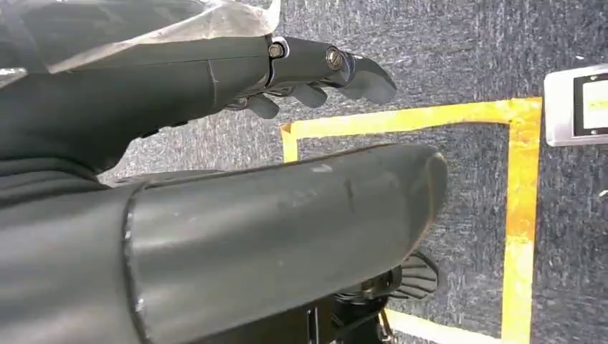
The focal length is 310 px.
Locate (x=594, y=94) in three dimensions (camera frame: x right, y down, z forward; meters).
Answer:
(0.437, -0.121, 0.465)

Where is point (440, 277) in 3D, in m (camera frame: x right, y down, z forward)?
(0.262, 0.208, 0.611)

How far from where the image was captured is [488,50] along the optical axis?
1.765 feet

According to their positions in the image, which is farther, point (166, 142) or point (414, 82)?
point (166, 142)

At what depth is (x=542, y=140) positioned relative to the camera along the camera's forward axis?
0.51 m

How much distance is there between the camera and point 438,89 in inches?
23.10

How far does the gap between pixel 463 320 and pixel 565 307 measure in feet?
0.55

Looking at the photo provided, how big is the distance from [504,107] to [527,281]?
1.013ft

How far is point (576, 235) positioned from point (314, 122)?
0.54 m

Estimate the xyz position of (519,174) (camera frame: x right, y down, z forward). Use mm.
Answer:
(365, 2, 529)

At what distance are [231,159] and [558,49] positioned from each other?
0.77 metres

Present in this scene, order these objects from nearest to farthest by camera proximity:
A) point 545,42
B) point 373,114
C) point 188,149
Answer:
point 545,42
point 373,114
point 188,149

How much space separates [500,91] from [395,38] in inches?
8.87

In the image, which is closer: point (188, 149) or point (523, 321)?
point (523, 321)

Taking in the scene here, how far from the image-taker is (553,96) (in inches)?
19.37

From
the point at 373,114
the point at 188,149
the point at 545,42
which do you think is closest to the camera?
the point at 545,42

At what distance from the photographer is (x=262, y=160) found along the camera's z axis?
0.84 meters

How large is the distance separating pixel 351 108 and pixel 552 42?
0.36 meters

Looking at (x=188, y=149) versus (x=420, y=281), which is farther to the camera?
(x=188, y=149)

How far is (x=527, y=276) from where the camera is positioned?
536mm

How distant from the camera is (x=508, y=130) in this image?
53.2cm

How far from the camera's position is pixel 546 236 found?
0.52m

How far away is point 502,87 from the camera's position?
0.53 m
